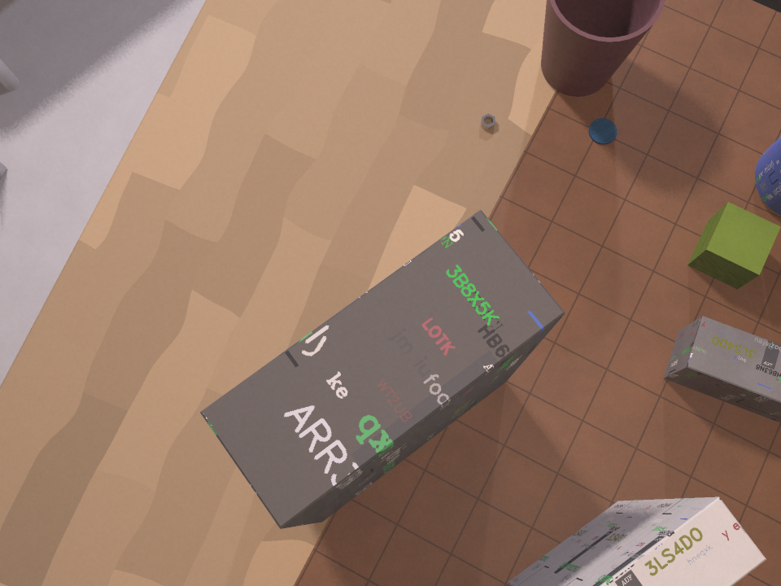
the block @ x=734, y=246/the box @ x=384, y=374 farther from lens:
block
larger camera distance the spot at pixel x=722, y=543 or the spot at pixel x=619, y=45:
spot at pixel x=619, y=45
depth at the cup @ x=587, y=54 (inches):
22
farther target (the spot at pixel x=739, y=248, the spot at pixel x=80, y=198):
spot at pixel x=80, y=198
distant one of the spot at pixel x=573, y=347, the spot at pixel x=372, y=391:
spot at pixel x=573, y=347
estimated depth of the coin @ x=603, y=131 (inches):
24
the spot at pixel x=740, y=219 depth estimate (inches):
22
